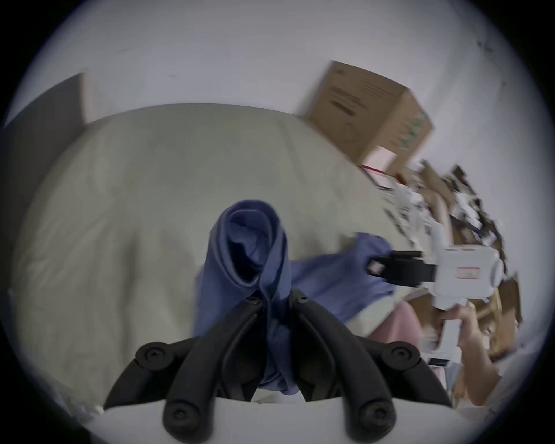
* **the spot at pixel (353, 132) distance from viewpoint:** 723 mm
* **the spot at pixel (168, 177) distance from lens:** 339 mm
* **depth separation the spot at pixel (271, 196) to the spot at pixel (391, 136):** 228 mm
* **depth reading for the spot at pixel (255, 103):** 857 mm
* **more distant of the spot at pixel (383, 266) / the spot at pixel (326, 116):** The spot at pixel (326, 116)
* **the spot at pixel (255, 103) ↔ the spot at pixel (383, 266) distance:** 1083 mm
